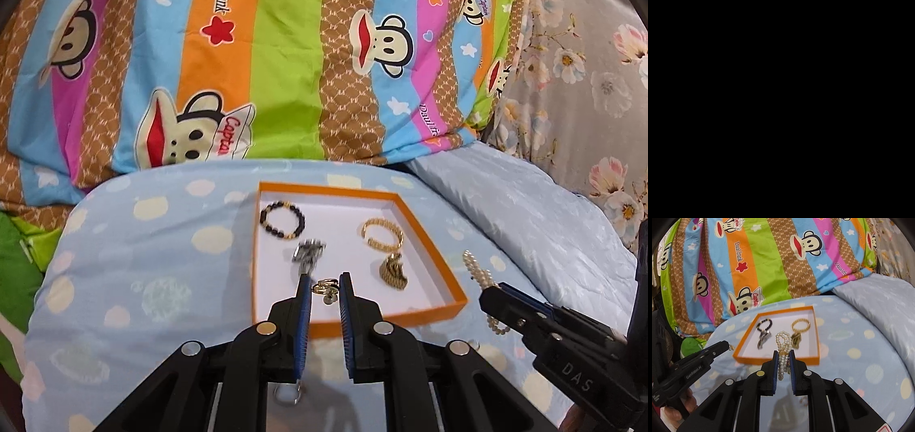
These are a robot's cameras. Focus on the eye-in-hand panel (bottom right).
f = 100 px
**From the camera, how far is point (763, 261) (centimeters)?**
It's 45.4 centimeters away.

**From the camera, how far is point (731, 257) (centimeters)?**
It's 41.6 centimeters away.

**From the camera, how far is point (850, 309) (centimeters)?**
It's 31.0 centimeters away.

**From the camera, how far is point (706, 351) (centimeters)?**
It's 11.2 centimeters away.

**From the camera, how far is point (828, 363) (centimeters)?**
It's 18.7 centimeters away.

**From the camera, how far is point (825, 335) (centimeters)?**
It's 25.4 centimeters away.

